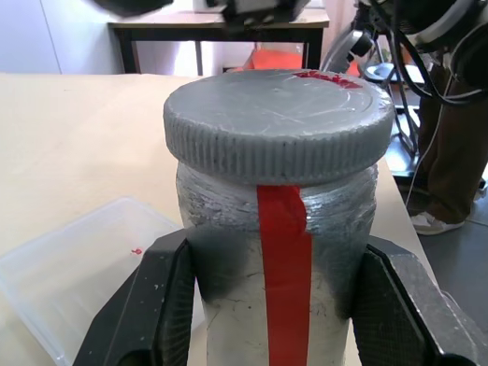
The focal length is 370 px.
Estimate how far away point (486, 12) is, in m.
0.259
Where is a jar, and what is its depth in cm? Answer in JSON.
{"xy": [279, 301], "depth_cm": 7.5}
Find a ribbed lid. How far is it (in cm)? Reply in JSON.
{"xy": [279, 122], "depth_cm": 6.5}
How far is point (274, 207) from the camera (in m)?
0.066
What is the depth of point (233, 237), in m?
0.071
